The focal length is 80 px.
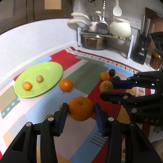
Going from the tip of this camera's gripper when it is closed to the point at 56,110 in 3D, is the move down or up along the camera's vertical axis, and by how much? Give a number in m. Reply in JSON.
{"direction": "down", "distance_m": 0.032}

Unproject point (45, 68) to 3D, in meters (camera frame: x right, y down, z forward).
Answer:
(-0.162, -0.060, 0.320)

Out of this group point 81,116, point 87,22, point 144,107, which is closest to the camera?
point 144,107

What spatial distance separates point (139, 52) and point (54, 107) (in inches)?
21.13

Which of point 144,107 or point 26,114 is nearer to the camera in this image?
point 144,107

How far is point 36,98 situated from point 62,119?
17.2cm

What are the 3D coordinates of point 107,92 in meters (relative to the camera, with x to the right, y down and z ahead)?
(0.045, 0.018, 0.125)

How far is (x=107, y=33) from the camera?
43.0cm

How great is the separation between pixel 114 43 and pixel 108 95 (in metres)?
0.635

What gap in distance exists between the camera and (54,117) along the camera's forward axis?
0.079 metres

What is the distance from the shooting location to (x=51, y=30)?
0.353 meters

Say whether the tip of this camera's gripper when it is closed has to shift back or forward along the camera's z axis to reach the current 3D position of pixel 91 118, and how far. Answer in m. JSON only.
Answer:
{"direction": "forward", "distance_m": 0.034}

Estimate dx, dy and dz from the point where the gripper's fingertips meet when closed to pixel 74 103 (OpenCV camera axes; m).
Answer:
(-0.009, -0.010, -0.023)

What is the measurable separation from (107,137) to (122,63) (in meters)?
0.370

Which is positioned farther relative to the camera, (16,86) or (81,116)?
(16,86)

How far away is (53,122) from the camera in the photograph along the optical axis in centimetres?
6.8

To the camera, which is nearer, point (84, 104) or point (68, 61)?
point (84, 104)

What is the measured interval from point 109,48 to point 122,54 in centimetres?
12.4

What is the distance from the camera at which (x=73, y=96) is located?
0.214 m

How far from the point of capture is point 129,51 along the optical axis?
0.379 m

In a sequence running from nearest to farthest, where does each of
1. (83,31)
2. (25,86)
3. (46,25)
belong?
(25,86) < (46,25) < (83,31)

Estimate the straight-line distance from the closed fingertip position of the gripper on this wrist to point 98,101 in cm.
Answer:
8.6

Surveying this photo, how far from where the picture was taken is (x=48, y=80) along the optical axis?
0.842 feet

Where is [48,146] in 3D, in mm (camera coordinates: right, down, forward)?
(-25, 47, 37)

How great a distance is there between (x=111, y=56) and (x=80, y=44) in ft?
0.893

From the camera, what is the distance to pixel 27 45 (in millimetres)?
278

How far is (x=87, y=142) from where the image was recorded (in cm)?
11.9
